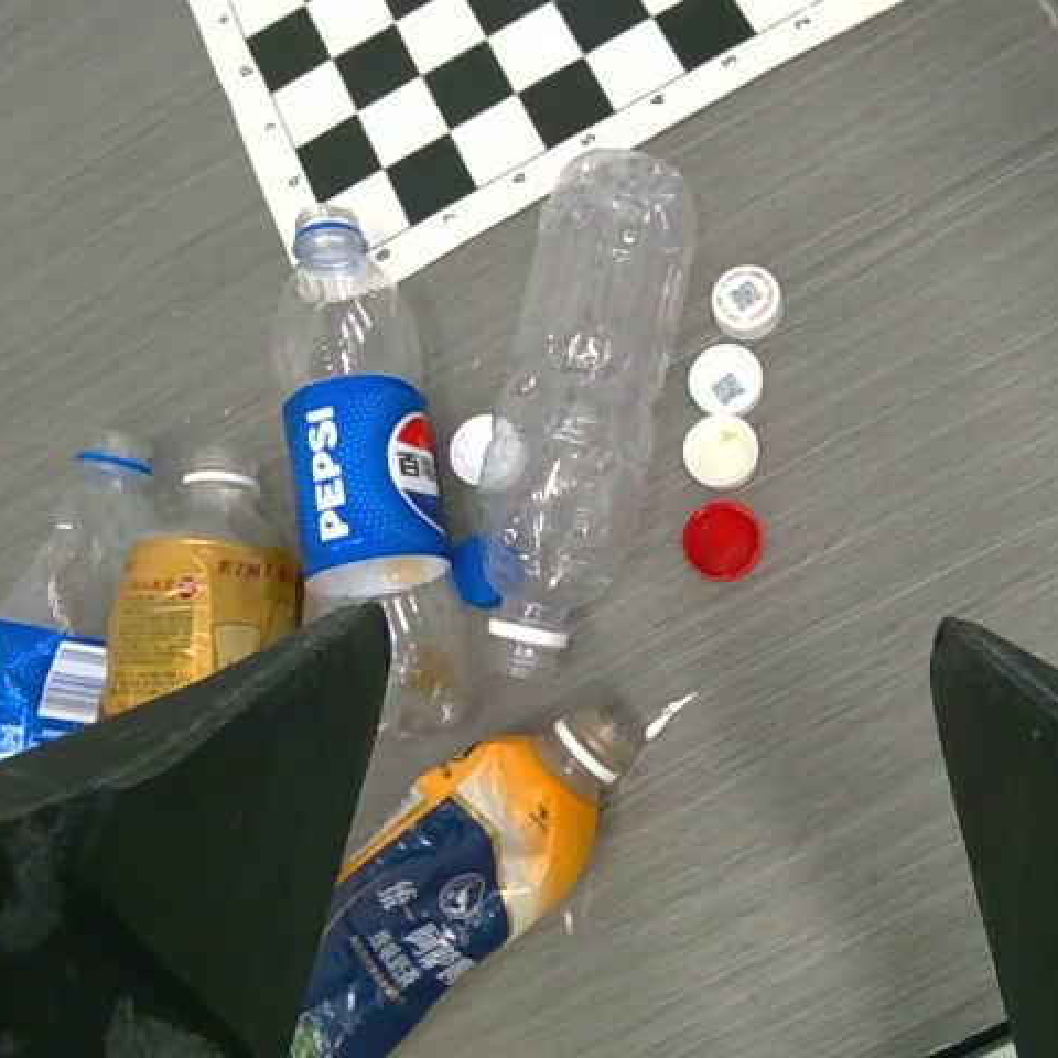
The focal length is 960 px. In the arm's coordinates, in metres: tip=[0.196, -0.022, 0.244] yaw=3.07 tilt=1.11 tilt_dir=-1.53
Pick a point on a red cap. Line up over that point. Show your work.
Red cap: pixel (724, 536)
Going straight down, the gripper lands at: (786, 704)
Error right in the picture: about -0.023 m
Error up in the picture: about 0.067 m
Picture right, in the arm's axes = (cos(yaw), sin(yaw)) = (cos(3.07), sin(3.07)) = (-0.997, 0.072)
Picture up, in the arm's axes = (-sin(yaw), cos(yaw)) = (-0.072, -0.997)
Move = error right * picture right + error up * picture up = -0.023 * (-0.997, 0.072) + 0.067 * (-0.072, -0.997) = (0.018, -0.068) m
New position = tip + move = (0.196, -0.022) + (0.018, -0.068) = (0.214, -0.090) m
Distance to move = sqrt(0.018^2 + (-0.068)^2) = 0.070 m
Already lined up (within 0.02 m)? 0.070 >= 0.02, so no
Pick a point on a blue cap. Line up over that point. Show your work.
Blue cap: pixel (474, 578)
Going straight down, the gripper lands at: (786, 704)
Error right in the picture: about -0.127 m
Error up in the picture: about 0.051 m
Picture right, in the arm's axes = (cos(yaw), sin(yaw)) = (cos(3.07), sin(3.07)) = (-0.997, 0.072)
Picture up, in the arm's axes = (-sin(yaw), cos(yaw)) = (-0.072, -0.997)
Move = error right * picture right + error up * picture up = -0.127 * (-0.997, 0.072) + 0.051 * (-0.072, -0.997) = (0.123, -0.060) m
New position = tip + move = (0.196, -0.022) + (0.123, -0.060) = (0.319, -0.082) m
Distance to move = sqrt(0.123^2 + (-0.060)^2) = 0.137 m
Already lined up (within 0.02 m)? 0.137 >= 0.02, so no
